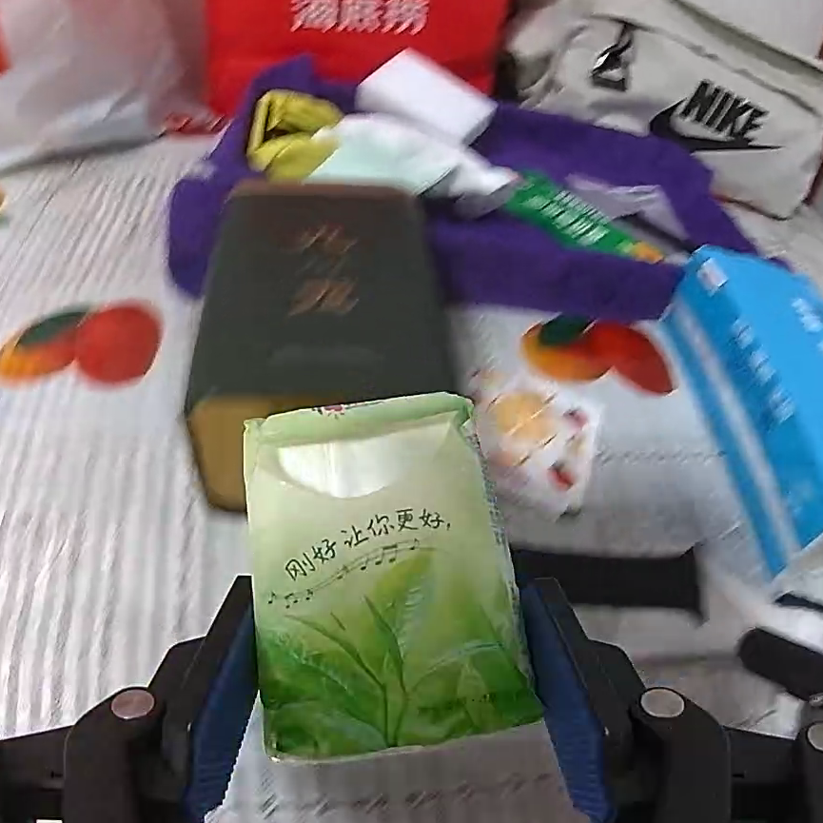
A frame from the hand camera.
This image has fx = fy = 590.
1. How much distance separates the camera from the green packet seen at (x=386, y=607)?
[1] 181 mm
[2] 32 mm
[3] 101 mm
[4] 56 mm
3
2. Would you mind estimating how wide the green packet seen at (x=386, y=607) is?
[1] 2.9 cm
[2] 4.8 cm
2
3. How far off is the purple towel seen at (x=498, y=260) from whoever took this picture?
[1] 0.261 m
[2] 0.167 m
1
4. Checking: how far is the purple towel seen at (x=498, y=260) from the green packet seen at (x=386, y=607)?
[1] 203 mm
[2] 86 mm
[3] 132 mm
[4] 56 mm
1
